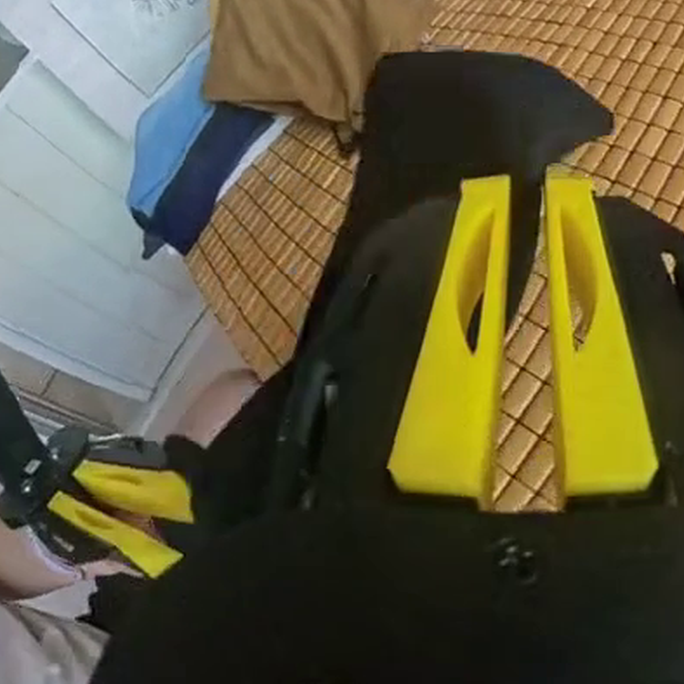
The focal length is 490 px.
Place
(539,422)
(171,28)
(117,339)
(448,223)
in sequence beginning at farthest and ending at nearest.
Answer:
(117,339) > (171,28) > (539,422) > (448,223)

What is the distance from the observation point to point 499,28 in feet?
1.764

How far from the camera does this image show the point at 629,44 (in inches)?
15.72

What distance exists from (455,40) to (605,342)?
0.671m

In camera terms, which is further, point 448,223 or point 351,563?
point 448,223

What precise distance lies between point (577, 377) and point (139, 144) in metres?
0.885

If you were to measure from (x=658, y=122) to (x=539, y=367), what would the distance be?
266mm

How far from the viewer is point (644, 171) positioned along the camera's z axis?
0.359m

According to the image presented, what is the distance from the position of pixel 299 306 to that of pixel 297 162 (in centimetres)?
24.9

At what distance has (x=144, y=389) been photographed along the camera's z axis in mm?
1655

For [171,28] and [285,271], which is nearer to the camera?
[285,271]

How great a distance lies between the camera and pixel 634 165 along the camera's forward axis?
1.203 feet

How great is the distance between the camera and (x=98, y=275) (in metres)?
1.353

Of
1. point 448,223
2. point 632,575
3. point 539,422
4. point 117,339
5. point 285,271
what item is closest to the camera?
point 632,575

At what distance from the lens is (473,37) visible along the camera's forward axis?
1.852ft

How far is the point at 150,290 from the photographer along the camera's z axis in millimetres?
1457

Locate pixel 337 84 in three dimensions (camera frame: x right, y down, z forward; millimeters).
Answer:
(-21, -331, 593)

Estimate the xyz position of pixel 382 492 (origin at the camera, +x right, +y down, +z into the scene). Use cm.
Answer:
(0.5, 2.1, 6.8)

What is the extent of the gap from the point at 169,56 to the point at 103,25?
0.170 metres

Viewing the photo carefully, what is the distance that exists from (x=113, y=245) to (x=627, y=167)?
130.6 cm

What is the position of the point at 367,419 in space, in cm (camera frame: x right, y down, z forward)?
(0.3, 1.1, 7.5)

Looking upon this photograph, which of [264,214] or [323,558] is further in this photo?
[264,214]

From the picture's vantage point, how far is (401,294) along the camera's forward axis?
0.087m
